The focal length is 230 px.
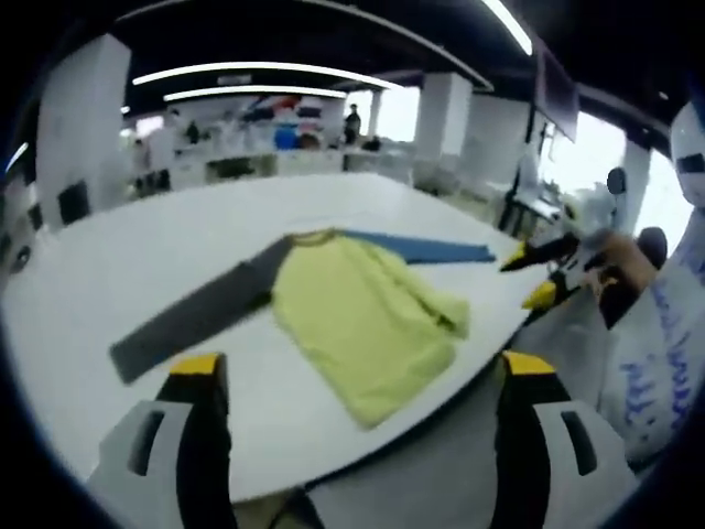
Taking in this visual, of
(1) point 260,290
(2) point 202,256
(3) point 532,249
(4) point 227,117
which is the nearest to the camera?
(3) point 532,249

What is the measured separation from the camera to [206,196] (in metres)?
0.773

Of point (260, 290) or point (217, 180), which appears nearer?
point (260, 290)

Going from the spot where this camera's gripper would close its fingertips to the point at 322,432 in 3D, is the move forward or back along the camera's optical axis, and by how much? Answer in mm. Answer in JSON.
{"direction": "forward", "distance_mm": 71}

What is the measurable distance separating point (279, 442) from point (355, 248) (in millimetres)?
424

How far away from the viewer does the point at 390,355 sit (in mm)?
298

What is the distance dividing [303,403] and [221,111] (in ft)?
21.976

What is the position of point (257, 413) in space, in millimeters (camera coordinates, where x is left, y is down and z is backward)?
(115, 171, -199)

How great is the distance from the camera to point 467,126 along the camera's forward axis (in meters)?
4.255

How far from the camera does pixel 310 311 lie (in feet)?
1.149

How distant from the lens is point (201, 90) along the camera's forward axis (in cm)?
370.5

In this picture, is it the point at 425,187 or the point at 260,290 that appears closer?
the point at 260,290

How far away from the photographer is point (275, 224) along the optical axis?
0.616 metres

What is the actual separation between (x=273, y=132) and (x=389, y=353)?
260.0 cm

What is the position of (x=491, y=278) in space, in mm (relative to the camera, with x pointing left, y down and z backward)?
(-318, 47, -505)

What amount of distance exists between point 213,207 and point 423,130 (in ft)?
15.281

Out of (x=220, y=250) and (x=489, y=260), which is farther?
(x=489, y=260)

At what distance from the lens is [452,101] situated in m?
3.528

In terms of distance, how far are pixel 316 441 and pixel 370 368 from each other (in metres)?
0.118

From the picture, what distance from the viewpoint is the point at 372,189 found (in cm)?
105.9

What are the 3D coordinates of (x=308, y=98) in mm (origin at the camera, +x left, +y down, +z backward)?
(1376, -4248, -5069)

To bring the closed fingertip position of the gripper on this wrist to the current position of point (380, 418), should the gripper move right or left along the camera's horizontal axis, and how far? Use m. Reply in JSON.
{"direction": "right", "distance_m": 0.025}

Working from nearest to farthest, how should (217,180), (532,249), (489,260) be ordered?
(532,249) → (489,260) → (217,180)

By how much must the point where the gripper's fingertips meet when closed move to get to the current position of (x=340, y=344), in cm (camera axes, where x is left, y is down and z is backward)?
(2.4, 6.6, -18.0)

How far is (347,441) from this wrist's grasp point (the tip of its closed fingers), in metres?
0.155

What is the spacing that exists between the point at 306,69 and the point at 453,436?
5915 mm

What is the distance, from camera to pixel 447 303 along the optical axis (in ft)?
1.213
